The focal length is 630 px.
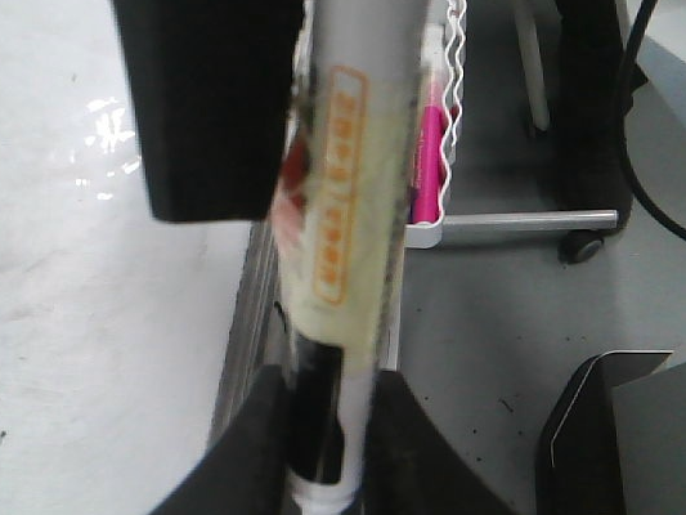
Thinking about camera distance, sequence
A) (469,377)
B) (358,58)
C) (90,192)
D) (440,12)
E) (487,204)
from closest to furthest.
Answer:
(358,58) < (90,192) < (440,12) < (469,377) < (487,204)

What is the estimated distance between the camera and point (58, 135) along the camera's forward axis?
195mm

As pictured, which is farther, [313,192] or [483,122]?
[483,122]

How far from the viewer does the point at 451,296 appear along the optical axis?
1116mm

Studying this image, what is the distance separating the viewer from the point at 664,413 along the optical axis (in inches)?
29.12

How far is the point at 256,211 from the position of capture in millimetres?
96

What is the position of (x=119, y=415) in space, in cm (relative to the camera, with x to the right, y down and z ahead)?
(-6.2, 4.4, 17.8)

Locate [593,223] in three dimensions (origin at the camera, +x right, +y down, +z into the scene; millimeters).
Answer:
(419, -57, 1072)

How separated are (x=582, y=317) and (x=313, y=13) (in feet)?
3.47

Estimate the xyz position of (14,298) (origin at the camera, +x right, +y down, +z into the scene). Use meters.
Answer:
(-0.089, 0.011, 0.173)

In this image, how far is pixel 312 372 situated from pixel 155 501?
103mm

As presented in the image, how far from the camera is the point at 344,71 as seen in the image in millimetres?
82

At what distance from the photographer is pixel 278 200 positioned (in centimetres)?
9.4

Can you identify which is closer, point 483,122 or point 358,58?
point 358,58

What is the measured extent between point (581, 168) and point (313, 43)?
111.1 cm

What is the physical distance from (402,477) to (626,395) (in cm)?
90.0

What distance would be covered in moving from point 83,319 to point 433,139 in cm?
29.8

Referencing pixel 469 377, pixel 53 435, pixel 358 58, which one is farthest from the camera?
pixel 469 377

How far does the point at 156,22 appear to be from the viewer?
0.07 m

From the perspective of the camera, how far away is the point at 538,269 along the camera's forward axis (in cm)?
110.3

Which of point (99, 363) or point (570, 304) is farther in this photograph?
point (570, 304)

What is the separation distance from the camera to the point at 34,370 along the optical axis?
0.17 m
